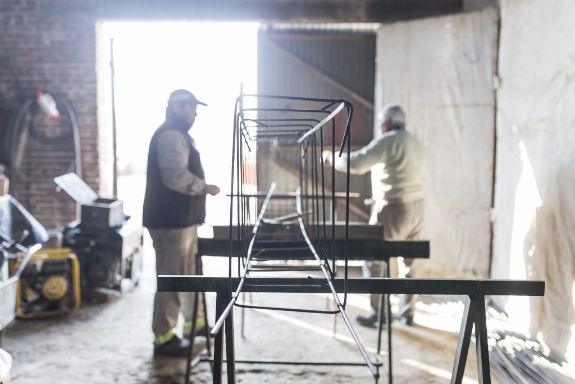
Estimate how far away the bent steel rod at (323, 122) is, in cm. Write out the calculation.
Edges: (298, 143), (344, 103)
Real span ≈ 16.8 cm
Span in pixels = sqrt((344 - 298)^2 + (143 - 103)^2) = 61 px
Focal length ≈ 450 px
Depth = focal length * real span / span in pixels = 450 * 16.8 / 61 = 123.9 cm
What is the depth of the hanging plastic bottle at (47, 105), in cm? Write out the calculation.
Edges: (38, 91), (57, 118)
Real span ≈ 33.4 cm
Span in pixels = sqrt((57 - 38)^2 + (118 - 91)^2) = 33 px
Depth = focal length * real span / span in pixels = 450 * 33.4 / 33 = 455.5 cm
